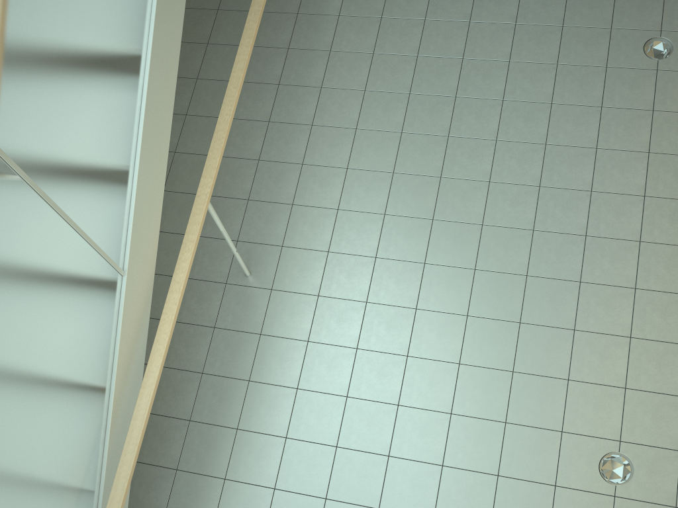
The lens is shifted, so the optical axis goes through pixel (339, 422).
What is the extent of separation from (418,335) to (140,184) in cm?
179

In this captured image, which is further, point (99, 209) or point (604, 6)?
point (604, 6)

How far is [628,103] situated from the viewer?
147 inches

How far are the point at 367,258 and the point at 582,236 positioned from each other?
1.37m

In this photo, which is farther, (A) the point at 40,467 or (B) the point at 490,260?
(B) the point at 490,260

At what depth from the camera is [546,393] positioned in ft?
11.0

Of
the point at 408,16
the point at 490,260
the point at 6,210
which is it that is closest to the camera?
the point at 6,210

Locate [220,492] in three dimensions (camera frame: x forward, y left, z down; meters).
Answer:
(3.46, 0.73, 0.43)

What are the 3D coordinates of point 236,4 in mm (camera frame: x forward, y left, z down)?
(4363, 798, -3239)

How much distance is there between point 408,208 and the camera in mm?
3760

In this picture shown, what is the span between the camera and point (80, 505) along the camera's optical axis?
8.41ft

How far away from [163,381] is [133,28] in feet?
6.36

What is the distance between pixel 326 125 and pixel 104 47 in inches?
81.7

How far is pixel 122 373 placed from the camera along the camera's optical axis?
106 inches

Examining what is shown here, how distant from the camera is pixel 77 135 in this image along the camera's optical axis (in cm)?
214

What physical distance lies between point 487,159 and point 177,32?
6.85 ft

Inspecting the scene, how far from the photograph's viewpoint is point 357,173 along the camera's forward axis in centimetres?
387

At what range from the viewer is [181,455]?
3.55 m

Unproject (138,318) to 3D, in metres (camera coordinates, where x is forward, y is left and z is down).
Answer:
(2.74, 0.98, -0.51)

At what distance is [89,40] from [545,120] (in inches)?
115

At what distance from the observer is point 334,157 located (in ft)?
12.9

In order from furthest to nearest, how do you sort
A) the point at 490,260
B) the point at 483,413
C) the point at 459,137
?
1. the point at 459,137
2. the point at 490,260
3. the point at 483,413

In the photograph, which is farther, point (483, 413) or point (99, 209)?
point (483, 413)
